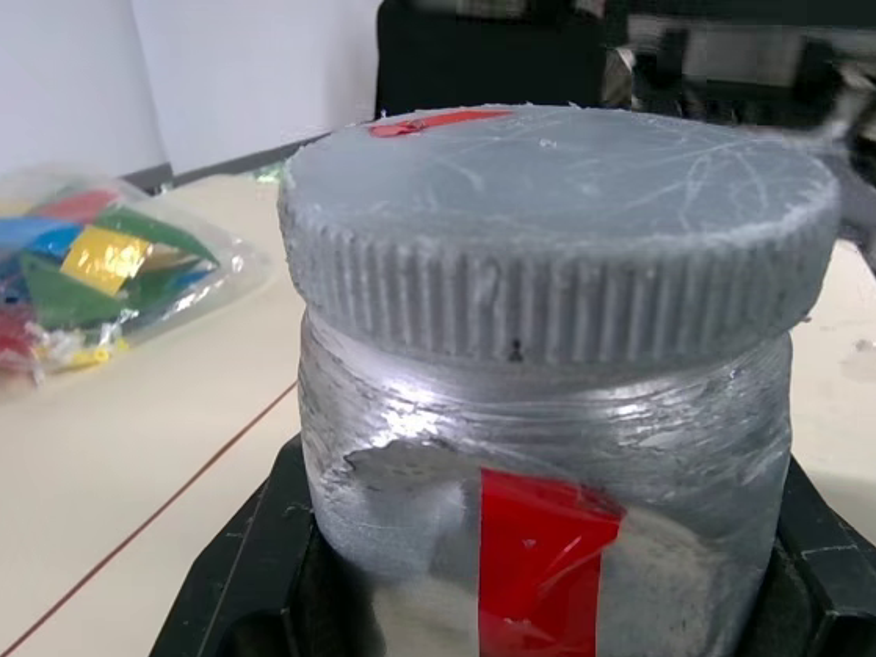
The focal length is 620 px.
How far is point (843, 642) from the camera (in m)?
0.06
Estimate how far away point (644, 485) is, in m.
0.05
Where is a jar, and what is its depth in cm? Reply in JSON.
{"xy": [527, 557], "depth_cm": 5.5}
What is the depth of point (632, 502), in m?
0.05
